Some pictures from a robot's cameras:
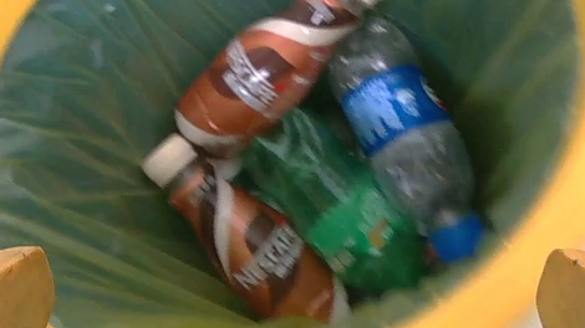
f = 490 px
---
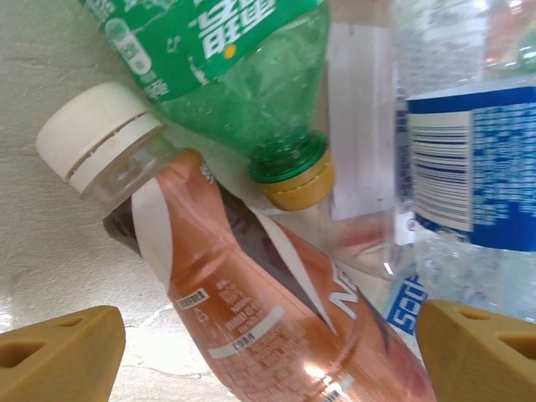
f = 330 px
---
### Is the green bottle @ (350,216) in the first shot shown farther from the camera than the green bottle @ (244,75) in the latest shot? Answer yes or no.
yes

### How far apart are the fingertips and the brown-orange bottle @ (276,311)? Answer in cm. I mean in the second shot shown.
0.4

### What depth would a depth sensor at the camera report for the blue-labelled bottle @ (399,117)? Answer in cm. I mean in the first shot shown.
28.4

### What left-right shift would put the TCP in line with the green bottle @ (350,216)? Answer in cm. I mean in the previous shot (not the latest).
3.3 to the right

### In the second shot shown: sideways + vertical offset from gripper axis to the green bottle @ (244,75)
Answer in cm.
0.6 to the left, then 6.3 up

